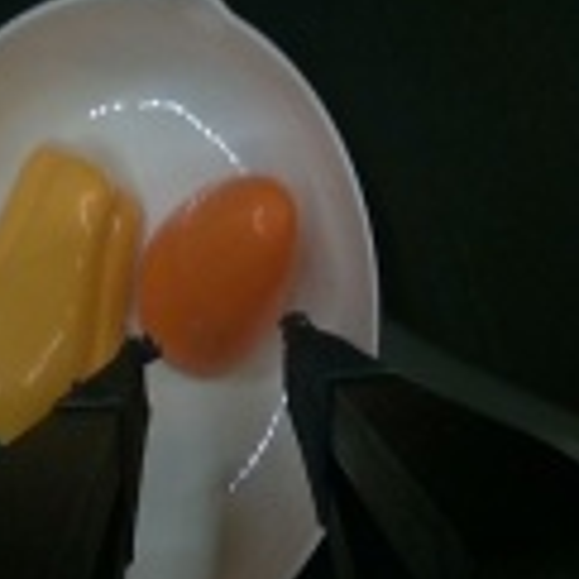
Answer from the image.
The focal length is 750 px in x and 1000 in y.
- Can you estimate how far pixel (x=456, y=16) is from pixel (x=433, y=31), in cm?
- Just about 0.8 cm.
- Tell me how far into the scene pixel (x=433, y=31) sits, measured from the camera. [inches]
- 8.4 in, roughly.
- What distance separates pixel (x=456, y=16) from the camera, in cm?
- The camera is 21.4 cm from pixel (x=456, y=16).
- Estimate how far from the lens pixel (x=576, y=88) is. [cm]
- The depth is 21.6 cm.
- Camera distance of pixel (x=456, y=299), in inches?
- About 8.1 in.
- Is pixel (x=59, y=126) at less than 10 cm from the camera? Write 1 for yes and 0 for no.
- 0
